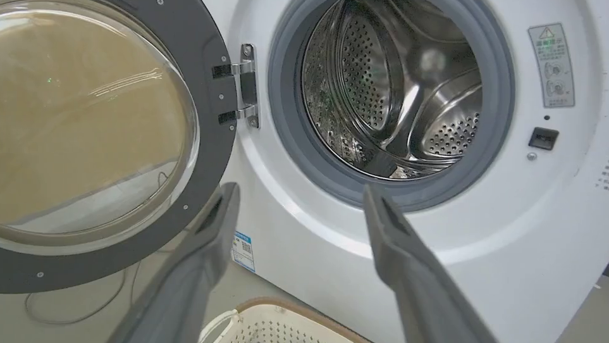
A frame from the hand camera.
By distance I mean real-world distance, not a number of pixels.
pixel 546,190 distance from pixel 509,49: 15.7 cm
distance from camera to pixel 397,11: 68.0 cm
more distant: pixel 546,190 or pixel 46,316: pixel 46,316
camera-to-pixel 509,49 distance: 31.1 cm
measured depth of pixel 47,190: 34.1 cm
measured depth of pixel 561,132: 31.1 cm
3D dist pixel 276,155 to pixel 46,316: 63.9 cm
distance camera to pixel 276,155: 55.4 cm
